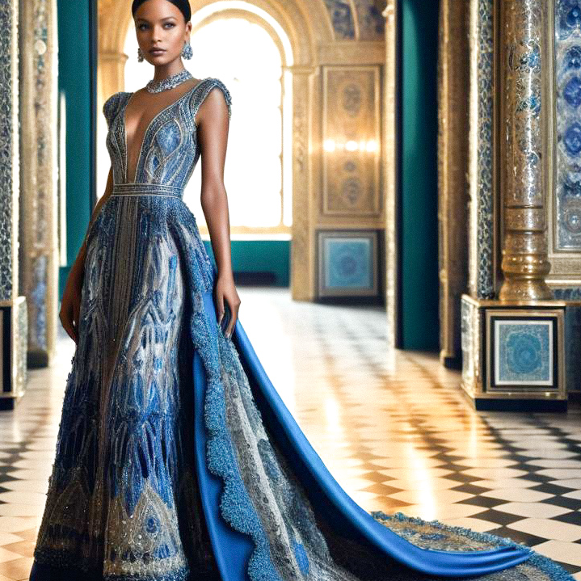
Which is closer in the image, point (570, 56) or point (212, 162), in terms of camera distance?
point (212, 162)

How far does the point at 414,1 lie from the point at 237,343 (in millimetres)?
7170

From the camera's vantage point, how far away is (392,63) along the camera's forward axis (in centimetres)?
1095

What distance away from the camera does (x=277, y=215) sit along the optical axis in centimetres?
1898

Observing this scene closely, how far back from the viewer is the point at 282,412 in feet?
12.4

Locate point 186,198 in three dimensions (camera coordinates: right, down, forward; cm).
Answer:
(-161, -142, 1852)

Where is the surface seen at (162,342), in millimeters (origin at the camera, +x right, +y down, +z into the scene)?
(-380, 154, 3582)

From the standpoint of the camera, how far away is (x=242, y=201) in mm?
18931

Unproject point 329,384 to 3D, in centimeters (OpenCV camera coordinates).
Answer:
(28, 67, 870)

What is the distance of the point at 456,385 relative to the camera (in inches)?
342

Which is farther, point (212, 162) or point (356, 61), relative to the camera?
point (356, 61)

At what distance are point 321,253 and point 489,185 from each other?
26.0 ft

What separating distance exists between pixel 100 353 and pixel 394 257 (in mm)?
7202

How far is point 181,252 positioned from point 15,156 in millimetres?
4572

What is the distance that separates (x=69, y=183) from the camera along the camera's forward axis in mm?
10383

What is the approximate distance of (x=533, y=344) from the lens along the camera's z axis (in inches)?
303

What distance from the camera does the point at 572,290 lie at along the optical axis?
26.0ft

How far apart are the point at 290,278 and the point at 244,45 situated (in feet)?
12.4

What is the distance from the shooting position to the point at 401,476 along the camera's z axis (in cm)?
566

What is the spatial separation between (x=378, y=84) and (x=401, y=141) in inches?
206

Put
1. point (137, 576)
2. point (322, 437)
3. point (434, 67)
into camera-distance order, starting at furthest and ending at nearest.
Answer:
point (434, 67) → point (322, 437) → point (137, 576)

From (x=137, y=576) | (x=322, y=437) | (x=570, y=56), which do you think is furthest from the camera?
(x=570, y=56)

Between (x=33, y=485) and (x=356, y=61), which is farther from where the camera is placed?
(x=356, y=61)
